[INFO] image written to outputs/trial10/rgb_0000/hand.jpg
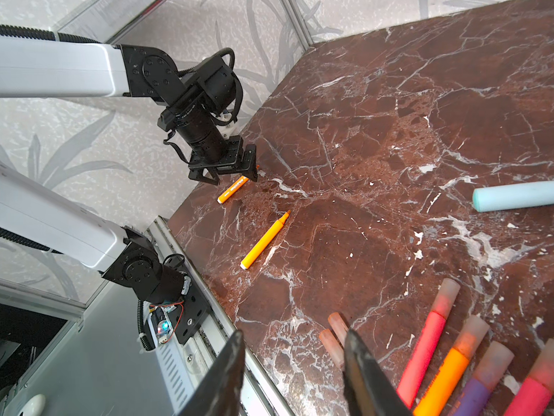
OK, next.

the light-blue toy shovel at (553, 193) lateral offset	Right: 26 centimetres.
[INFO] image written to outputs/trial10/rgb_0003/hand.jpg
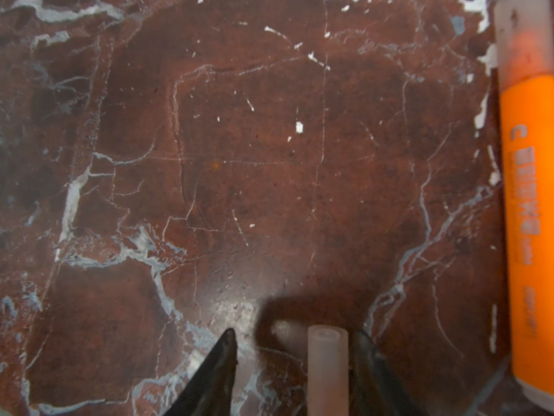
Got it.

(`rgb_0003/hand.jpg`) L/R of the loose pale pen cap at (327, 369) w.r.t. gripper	Right.
